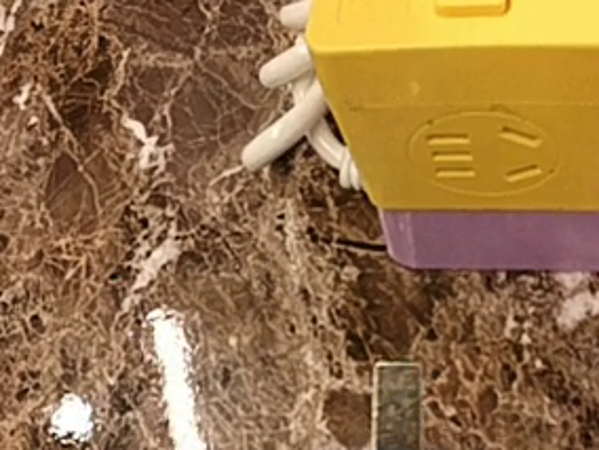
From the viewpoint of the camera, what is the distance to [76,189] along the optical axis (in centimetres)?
24.2

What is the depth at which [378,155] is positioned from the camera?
0.148 m

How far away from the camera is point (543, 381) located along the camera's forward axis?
17.0cm

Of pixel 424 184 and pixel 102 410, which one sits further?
pixel 102 410

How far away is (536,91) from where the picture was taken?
12.0cm

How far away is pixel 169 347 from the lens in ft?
0.665

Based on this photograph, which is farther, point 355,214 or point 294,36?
point 294,36

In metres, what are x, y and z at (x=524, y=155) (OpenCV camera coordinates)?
(0.044, -0.014, 0.139)

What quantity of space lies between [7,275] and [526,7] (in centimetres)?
18.8

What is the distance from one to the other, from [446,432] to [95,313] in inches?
4.36

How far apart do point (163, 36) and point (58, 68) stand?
0.152 feet

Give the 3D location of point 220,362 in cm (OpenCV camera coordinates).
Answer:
(-2.2, 3.7, 19.6)

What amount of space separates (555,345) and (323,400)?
62 millimetres

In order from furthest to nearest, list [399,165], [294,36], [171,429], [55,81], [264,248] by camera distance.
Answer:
[55,81] → [294,36] → [264,248] → [171,429] → [399,165]

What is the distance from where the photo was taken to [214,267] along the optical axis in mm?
212

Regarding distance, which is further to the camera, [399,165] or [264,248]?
[264,248]

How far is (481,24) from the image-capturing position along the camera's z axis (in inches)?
4.52

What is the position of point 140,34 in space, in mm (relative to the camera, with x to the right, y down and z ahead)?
(-63, -74, 274)

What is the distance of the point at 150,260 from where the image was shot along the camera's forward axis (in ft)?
0.718

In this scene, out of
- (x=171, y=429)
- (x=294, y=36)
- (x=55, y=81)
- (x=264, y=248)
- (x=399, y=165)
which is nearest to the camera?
(x=399, y=165)

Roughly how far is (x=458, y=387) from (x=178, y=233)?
9.7 cm

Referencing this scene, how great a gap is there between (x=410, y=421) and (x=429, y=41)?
0.202 feet

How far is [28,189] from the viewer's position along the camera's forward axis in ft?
0.815
